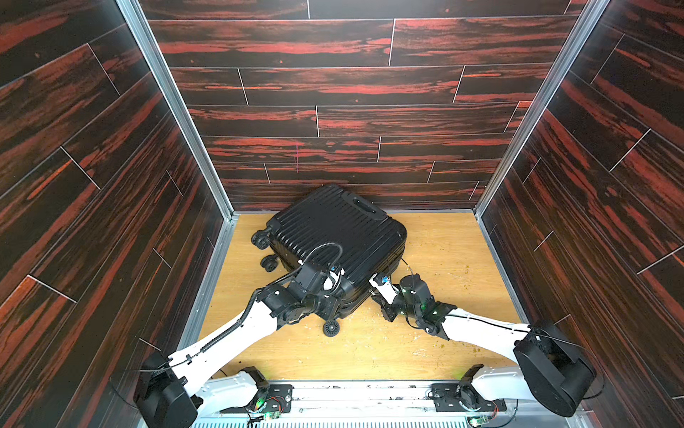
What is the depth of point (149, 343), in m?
0.761
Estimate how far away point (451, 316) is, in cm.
61.7
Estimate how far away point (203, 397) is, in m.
0.480
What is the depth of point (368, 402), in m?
0.758
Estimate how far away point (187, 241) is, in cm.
94.2
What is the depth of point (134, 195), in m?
0.702
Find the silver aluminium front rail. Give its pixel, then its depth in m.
(317, 404), 0.746 m
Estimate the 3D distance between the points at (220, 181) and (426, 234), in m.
0.926
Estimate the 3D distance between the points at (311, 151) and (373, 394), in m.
0.849
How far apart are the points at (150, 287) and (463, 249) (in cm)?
112.8
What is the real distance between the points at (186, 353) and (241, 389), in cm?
22.3
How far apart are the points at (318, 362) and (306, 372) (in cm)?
4.6
